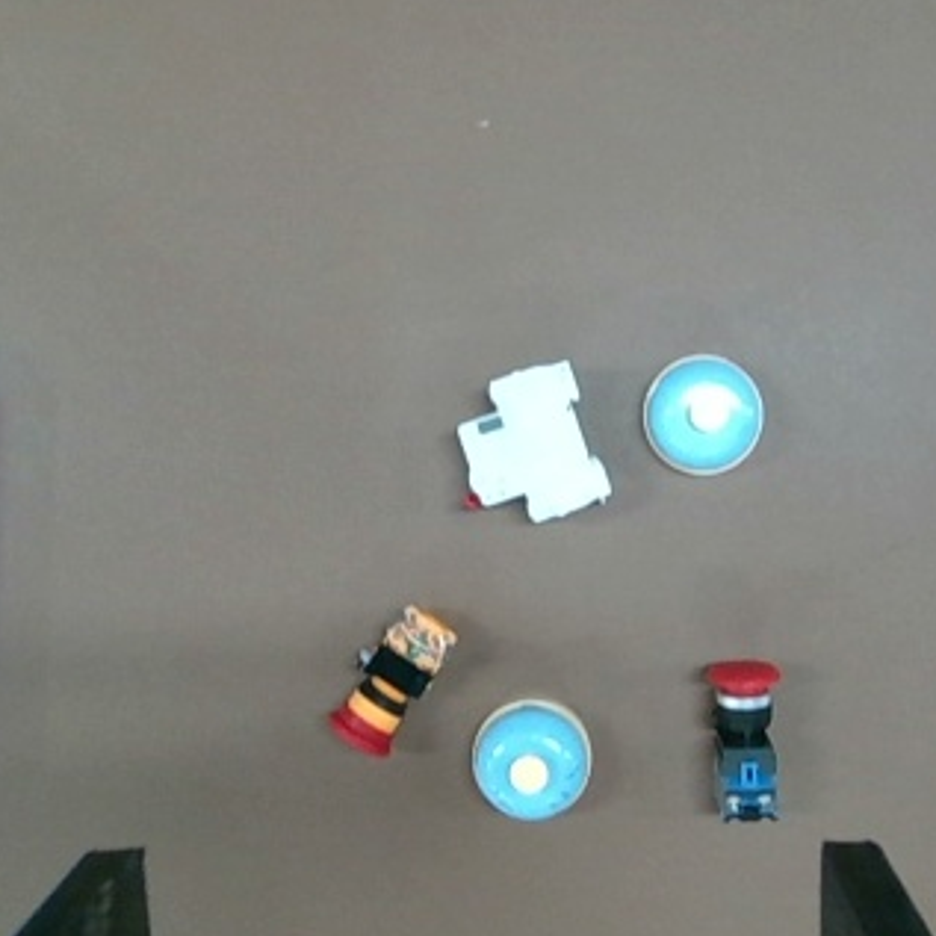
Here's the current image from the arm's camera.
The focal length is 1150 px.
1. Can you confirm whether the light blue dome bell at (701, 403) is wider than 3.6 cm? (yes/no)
Yes
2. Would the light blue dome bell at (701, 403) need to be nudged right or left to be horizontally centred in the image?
Left
